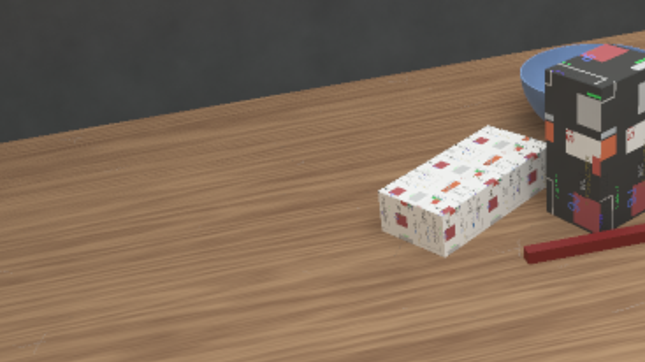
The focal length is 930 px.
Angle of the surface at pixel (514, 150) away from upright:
90 deg
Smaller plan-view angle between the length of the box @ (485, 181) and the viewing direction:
50 deg
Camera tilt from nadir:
62 deg
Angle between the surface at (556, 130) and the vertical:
0 deg
